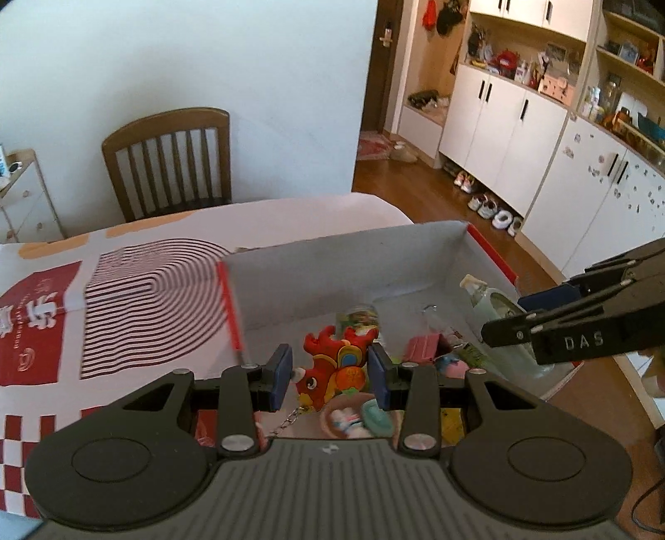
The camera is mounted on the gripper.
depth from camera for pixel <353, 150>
The camera is 124.2 cm from pixel <353, 150>.
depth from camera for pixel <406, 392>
The camera is 9.9 cm from pixel <406, 392>.
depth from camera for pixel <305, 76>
The camera is 93.6 cm from pixel <305, 76>.
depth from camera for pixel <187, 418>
The camera is 7.4 cm from pixel <187, 418>.
